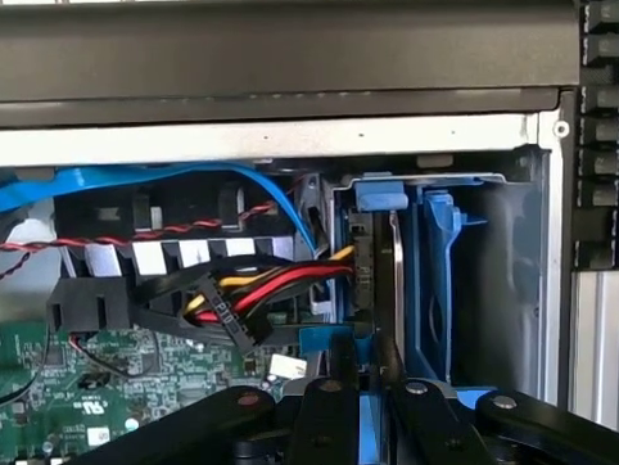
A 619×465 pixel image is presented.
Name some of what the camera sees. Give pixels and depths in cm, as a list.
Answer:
- disk (378, 284): 17.8 cm

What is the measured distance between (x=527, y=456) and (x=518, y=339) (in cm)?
10.7

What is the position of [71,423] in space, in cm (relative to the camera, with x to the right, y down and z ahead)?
(-15.0, 12.0, 32.6)

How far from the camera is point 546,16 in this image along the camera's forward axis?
0.484 feet

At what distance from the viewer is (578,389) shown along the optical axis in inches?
13.83

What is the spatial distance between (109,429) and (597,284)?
336 mm

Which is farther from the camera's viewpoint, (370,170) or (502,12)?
(370,170)

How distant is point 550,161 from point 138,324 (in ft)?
0.627

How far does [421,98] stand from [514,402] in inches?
3.48

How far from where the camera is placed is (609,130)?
28.6 centimetres

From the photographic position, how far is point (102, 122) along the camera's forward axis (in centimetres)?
15.0

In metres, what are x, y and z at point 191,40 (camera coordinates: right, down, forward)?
(-0.034, -0.056, 0.145)

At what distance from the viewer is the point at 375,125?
15.0cm

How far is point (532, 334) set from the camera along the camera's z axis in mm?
180

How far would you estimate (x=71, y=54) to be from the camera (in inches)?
5.71

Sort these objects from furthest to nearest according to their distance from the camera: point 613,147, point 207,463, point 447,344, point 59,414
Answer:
point 59,414
point 613,147
point 447,344
point 207,463

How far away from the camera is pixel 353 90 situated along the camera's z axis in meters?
0.147

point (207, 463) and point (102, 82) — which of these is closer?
point (207, 463)
